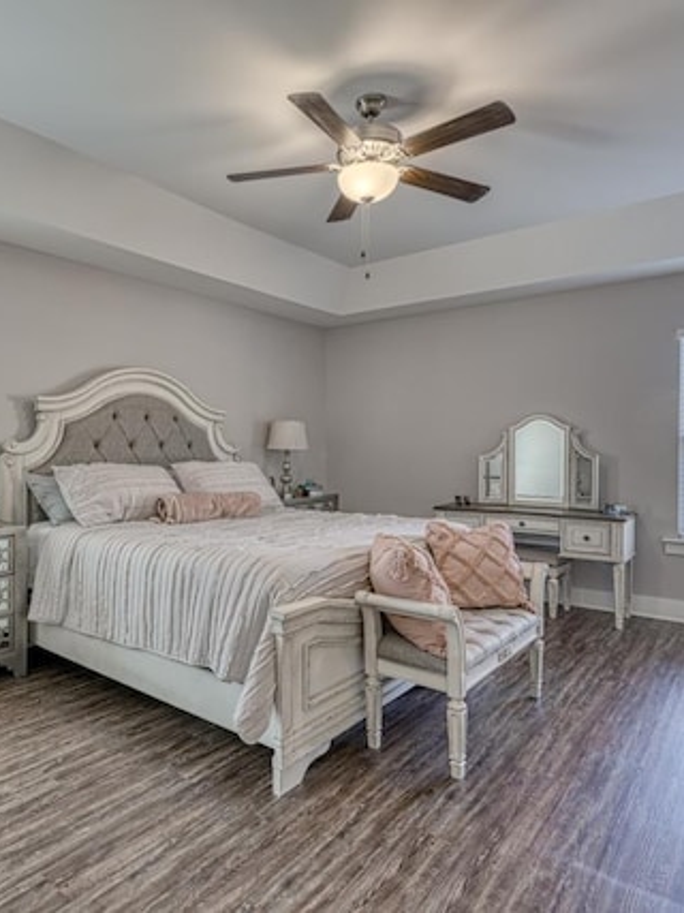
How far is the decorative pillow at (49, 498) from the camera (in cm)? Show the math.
Edge pixels: (34, 472), (60, 524)
True size ≈ 35.3 cm
Size in the image = √((60 − 34)² + (524 − 472)²) = 58 px
Focal length ≈ 630 px
Depth = focal length × true size / size in the image = 630 × 35.3 / 58 = 383.4 cm
